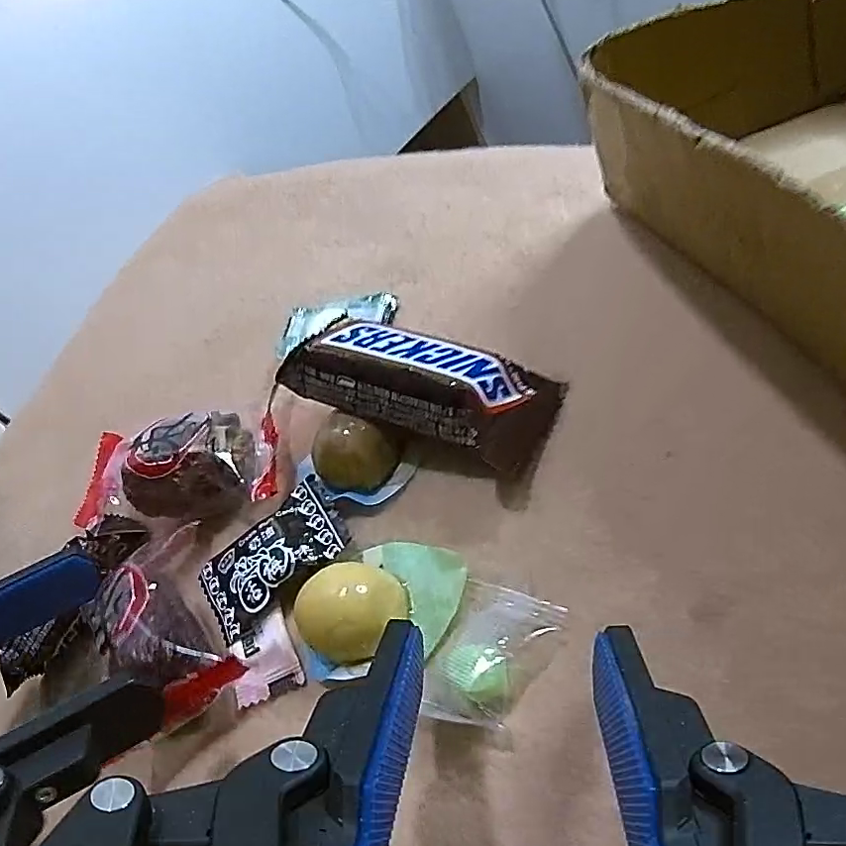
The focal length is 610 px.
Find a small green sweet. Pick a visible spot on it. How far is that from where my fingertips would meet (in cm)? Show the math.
Where the fingertips would meet: pixel (508, 652), depth ≈ 12.9 cm
Small green sweet: pixel (474, 667), depth ≈ 13.5 cm
Ahead = object depth - fingertip depth = 13.5 - 12.9 = 0.6 cm
Right of the fingertips ≈ -0.8 cm
Down from the fingertips ≈ 0.5 cm
Straight-line distance = √(ahead² + right² + down²) = √(0.6² + (-0.8)² + 0.5²) = 1.1 cm
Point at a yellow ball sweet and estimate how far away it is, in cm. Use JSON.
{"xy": [347, 604], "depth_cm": 14.3}
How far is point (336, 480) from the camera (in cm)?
17.2
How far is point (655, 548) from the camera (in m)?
0.14
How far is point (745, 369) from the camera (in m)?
0.16
